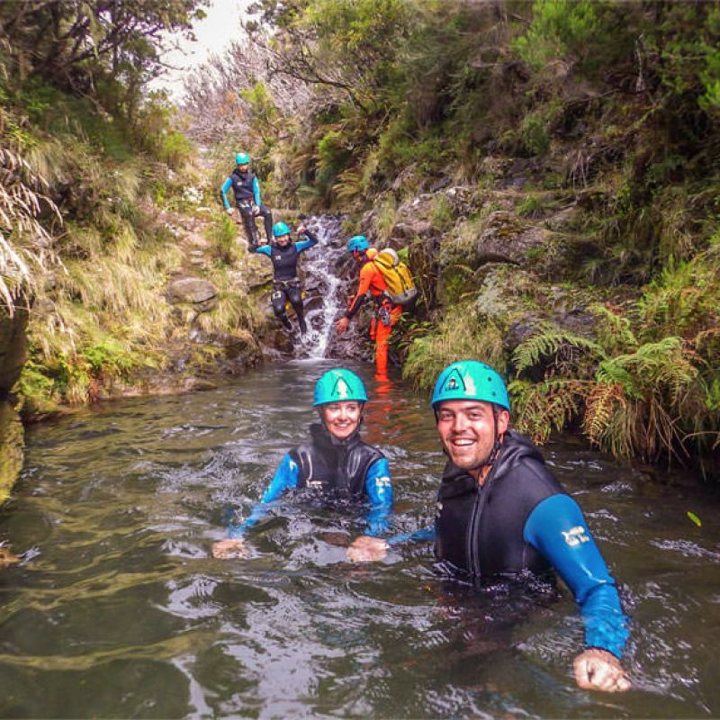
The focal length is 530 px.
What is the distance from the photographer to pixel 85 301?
8898mm

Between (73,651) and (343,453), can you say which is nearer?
(73,651)

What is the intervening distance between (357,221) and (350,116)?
4.29 metres

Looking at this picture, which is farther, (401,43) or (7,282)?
(401,43)

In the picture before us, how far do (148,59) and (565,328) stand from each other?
1079 centimetres

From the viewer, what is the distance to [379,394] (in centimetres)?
809

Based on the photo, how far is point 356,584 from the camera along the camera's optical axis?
3.15 m

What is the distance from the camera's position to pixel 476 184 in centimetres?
1012

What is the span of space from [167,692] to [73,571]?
4.78 feet

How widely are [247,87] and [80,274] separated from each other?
936 inches

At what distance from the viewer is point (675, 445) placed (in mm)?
4480

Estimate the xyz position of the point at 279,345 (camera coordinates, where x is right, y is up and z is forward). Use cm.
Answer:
(-178, 33, 1169)

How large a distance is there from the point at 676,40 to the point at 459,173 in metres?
6.21

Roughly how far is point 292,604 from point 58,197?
928 cm

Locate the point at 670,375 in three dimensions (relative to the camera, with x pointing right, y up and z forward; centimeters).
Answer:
(243, -12, 412)

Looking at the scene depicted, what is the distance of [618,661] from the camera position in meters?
2.00

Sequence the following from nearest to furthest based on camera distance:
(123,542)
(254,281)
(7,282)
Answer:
(123,542) → (7,282) → (254,281)

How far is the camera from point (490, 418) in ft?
8.90

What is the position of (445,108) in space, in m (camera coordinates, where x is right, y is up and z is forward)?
(2.02, 5.92, 12.45)

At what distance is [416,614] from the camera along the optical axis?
2822 millimetres

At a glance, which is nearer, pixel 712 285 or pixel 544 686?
pixel 544 686

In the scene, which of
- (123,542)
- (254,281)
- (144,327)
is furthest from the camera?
(254,281)

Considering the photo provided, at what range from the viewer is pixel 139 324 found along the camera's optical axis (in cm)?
934
